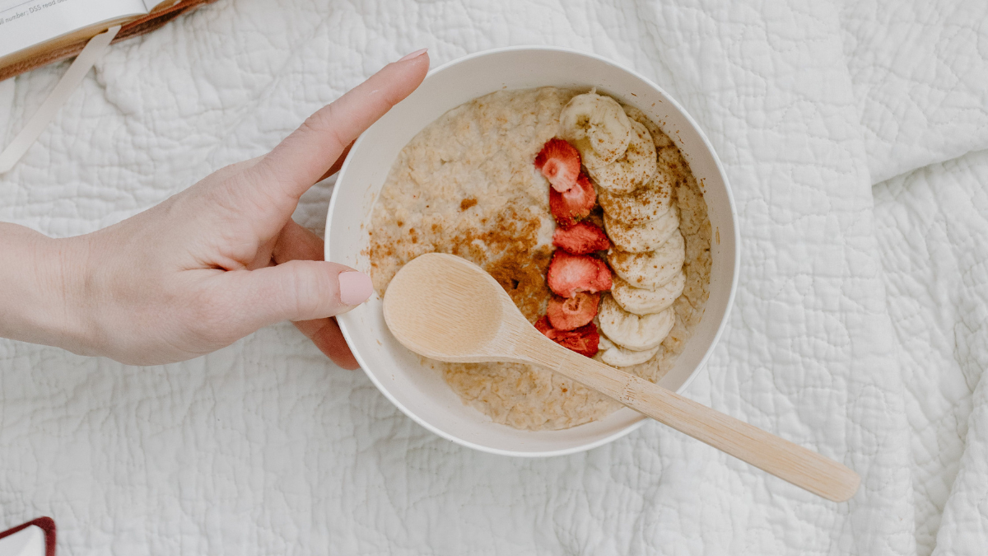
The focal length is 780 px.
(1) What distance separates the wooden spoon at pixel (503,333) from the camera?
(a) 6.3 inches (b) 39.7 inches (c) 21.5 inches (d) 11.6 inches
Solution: d
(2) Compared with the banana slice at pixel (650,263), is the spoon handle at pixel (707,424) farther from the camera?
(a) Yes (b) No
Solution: b
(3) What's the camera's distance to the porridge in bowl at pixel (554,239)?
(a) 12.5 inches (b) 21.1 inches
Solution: a
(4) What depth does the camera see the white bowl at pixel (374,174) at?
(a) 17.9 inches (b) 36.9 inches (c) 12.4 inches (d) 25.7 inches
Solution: c
